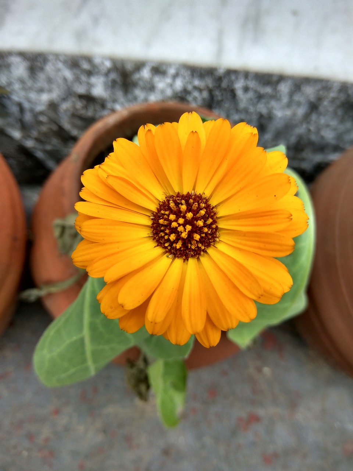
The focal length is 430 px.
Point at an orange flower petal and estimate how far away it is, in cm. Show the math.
Pixel: (193, 298)
Edge pixels: (192, 257), (194, 333)
Size in pixels = √((194 − 192)² + (333 − 257)²) = 76 px
Real size ≈ 2.1 cm
Depth = focal length × real size / size in pixels = 430 × 2.1 / 76 = 11.9 cm
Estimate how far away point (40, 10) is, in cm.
19.2
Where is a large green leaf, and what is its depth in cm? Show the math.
Pixel: (296, 272)
Edge pixels: (243, 347), (307, 190)
Size in pixels = √((307 − 243)² + (347 − 190)²) = 170 px
Real size ≈ 6.7 cm
Depth = focal length × real size / size in pixels = 430 × 6.7 / 170 = 16.9 cm
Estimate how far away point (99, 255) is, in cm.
12.1
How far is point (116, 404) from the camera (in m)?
0.24
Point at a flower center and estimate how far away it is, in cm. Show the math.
Pixel: (185, 225)
Edge pixels: (150, 225), (216, 225)
Size in pixels = 216 − 150 = 66 px
Real size ≈ 2.2 cm
Depth = focal length × real size / size in pixels = 430 × 2.2 / 66 = 14.3 cm
